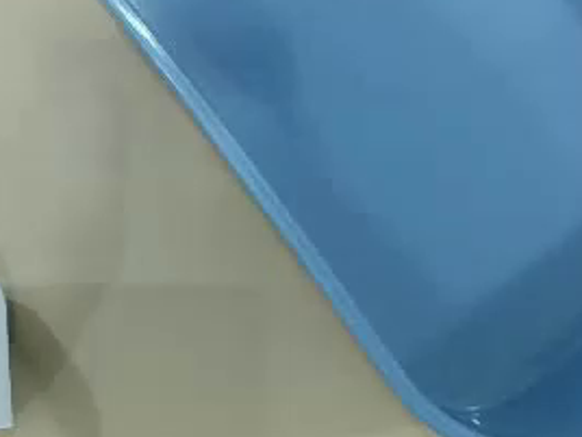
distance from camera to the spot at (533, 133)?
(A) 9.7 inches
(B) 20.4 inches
(A)
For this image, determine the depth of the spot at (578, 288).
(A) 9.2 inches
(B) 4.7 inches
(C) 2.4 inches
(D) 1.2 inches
(A)
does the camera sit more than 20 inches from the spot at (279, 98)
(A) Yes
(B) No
(B)
